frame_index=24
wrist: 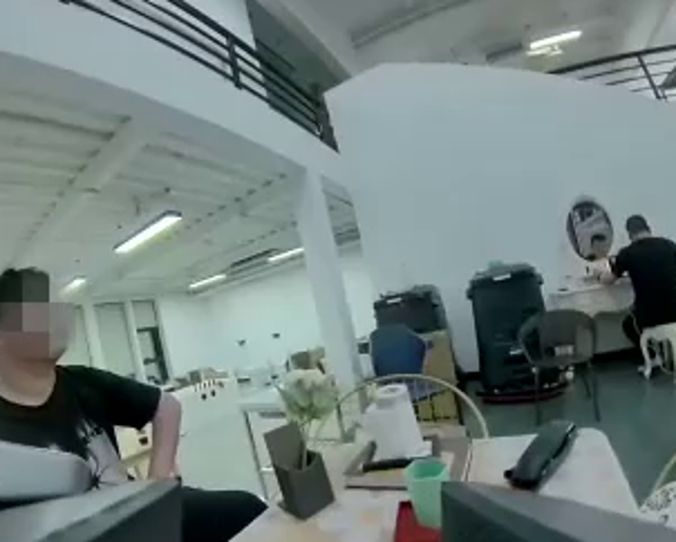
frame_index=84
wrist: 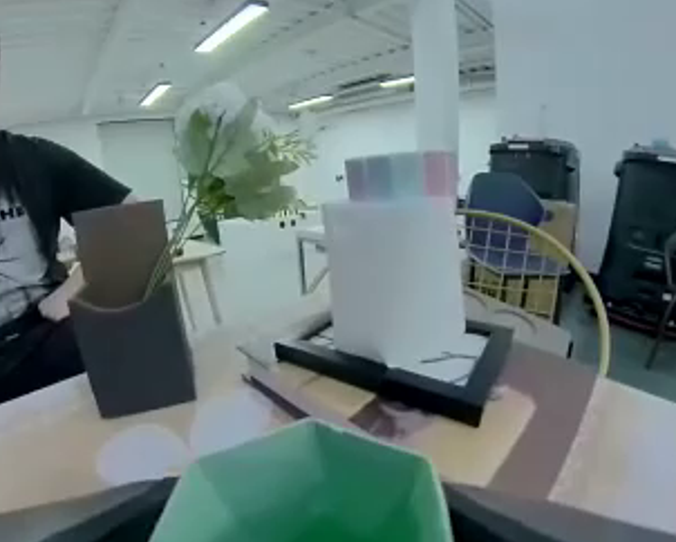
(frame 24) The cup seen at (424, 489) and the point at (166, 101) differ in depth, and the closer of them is the cup seen at (424, 489).
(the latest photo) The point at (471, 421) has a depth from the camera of 0.17 m.
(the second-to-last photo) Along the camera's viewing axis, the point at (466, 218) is 3.24 m out.
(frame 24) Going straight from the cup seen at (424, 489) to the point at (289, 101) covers 3.82 m.
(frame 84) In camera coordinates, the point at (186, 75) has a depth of 3.86 m.
